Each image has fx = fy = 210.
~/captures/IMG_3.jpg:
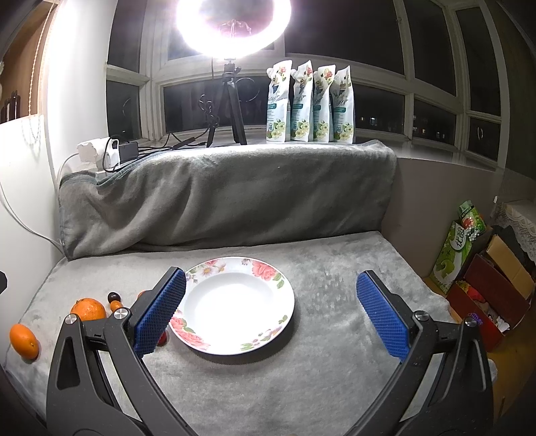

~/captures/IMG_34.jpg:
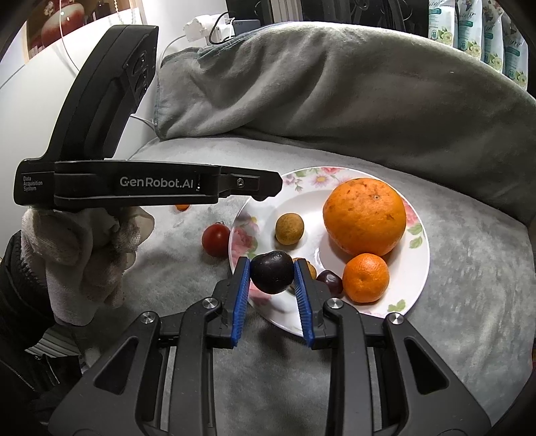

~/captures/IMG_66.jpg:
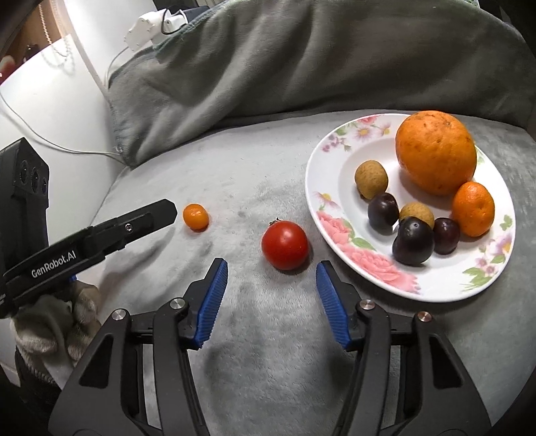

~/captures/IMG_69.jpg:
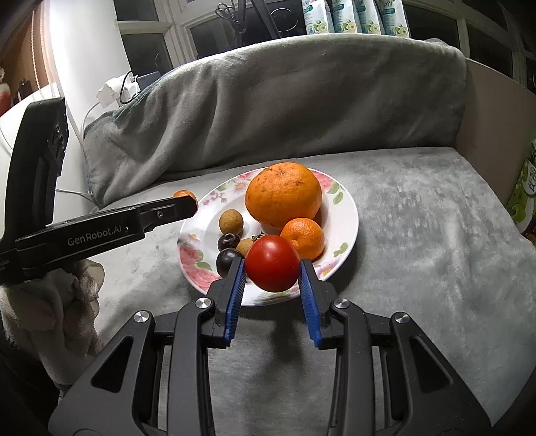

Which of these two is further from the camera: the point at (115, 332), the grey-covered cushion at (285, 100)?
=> The grey-covered cushion at (285, 100)
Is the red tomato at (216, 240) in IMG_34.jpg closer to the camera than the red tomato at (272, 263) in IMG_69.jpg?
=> No
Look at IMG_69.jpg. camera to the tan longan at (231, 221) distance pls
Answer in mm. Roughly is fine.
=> 210mm
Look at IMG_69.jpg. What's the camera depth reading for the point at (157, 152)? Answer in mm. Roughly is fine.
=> 335mm
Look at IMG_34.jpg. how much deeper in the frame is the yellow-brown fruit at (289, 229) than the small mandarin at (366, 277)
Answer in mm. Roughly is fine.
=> 57mm
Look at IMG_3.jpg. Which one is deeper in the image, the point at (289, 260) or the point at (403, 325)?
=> The point at (289, 260)
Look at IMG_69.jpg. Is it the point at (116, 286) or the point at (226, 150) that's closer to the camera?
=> The point at (116, 286)
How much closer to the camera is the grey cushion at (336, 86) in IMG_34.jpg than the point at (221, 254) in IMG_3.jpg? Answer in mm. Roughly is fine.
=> 175mm
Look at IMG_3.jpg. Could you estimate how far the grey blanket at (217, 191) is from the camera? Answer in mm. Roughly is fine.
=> 365mm
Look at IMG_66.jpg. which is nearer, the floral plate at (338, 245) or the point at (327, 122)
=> The floral plate at (338, 245)
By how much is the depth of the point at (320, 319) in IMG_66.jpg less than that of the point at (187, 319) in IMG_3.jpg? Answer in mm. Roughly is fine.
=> 128mm
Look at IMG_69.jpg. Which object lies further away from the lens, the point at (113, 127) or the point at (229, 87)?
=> The point at (113, 127)
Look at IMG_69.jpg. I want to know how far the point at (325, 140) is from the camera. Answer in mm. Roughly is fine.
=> 308mm
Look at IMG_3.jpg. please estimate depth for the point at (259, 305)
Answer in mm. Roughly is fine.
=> 276mm
